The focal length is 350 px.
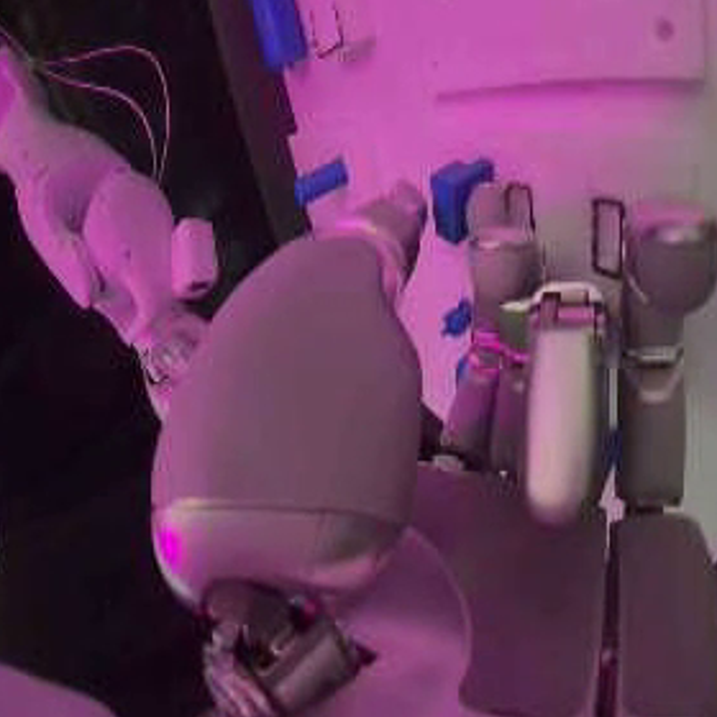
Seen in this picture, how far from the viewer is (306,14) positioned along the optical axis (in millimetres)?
194

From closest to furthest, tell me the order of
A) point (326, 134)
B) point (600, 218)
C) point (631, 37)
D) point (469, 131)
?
point (631, 37), point (600, 218), point (469, 131), point (326, 134)

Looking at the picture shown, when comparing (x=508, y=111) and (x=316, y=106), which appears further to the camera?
(x=316, y=106)

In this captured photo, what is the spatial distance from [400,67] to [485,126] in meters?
0.058

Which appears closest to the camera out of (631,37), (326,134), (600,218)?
(631,37)

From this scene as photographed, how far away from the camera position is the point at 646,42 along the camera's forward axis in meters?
0.050

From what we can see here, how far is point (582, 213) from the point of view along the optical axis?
95mm

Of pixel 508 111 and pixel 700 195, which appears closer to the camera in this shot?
pixel 700 195

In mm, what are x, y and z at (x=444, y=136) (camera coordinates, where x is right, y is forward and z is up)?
(38, 141, 81)

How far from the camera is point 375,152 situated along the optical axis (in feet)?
0.651

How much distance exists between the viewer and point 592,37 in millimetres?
62

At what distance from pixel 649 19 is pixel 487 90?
2.71 inches

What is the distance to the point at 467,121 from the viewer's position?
0.410 feet

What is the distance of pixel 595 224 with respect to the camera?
9.2 cm

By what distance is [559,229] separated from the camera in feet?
0.349

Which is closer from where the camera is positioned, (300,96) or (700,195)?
(700,195)

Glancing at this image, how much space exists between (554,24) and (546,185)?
0.047 metres

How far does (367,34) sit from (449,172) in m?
0.089

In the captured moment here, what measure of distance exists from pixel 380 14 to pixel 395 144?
0.195 feet

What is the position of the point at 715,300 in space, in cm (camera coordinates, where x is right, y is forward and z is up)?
(11.1, 7.0, 0.8)

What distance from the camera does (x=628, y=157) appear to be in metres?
0.073

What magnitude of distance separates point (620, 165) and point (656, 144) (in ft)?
0.043

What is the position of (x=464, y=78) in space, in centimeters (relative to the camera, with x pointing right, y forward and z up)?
(3.9, 10.9, 8.6)
